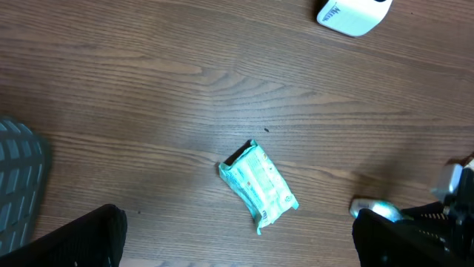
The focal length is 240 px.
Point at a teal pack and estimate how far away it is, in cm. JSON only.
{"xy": [252, 177], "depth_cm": 33.8}
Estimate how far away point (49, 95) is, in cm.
31.5
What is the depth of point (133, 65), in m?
0.34
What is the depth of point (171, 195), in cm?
34.4
